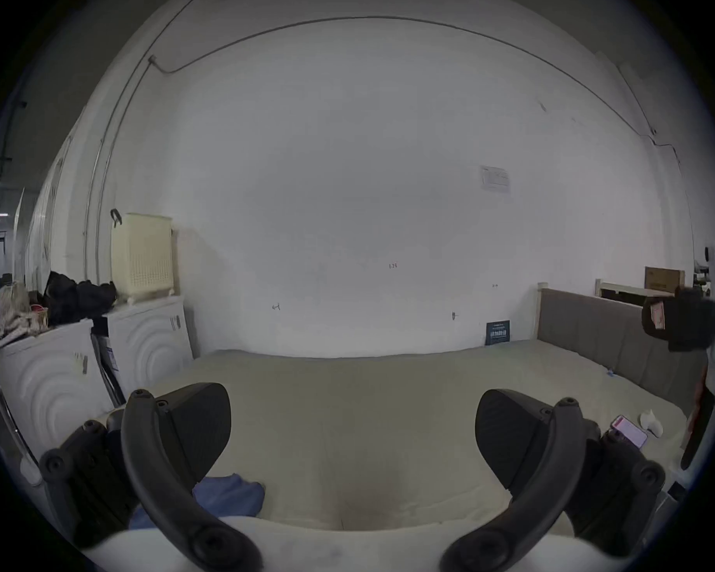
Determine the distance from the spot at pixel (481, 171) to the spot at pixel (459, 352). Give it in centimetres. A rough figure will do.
104

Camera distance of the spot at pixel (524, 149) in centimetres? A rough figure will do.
102

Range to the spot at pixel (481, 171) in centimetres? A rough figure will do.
105

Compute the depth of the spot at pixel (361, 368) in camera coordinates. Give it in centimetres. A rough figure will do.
97

